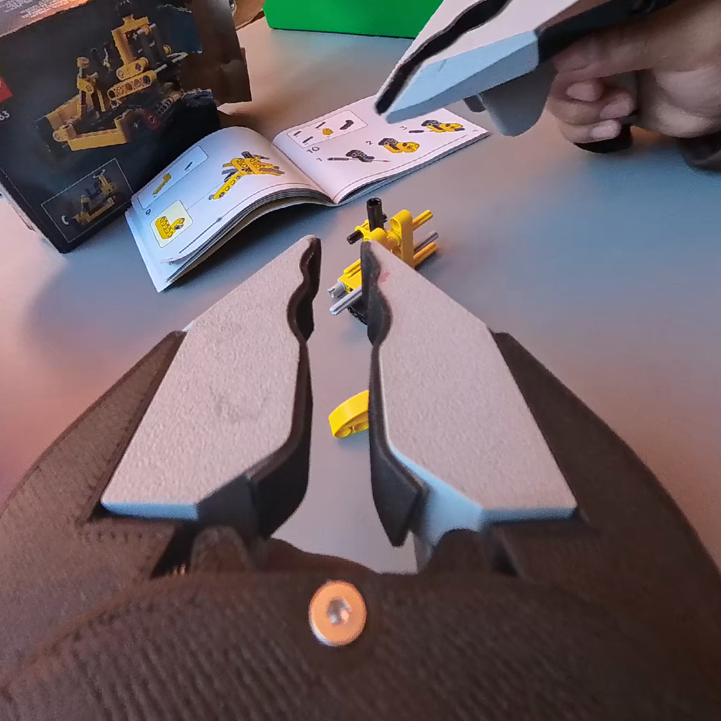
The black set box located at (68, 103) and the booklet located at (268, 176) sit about 11.6 cm from each other.
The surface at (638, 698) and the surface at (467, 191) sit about 26.0 cm from each other.
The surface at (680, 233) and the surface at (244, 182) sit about 23.1 cm from each other.
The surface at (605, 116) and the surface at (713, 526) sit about 19.4 cm from each other.
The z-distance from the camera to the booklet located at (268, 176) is 25.7 cm.
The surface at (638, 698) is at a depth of 5.1 cm.
